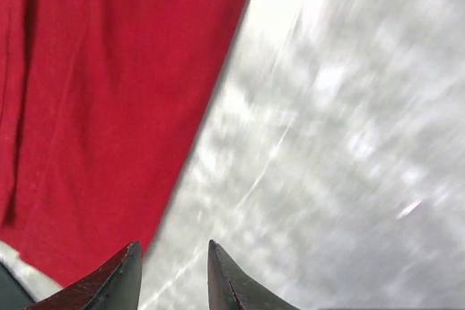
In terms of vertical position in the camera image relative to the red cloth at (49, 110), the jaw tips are further down.
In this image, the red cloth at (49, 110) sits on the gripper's left.
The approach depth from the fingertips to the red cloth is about 13.1cm.
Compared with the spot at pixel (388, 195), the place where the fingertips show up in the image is lower.
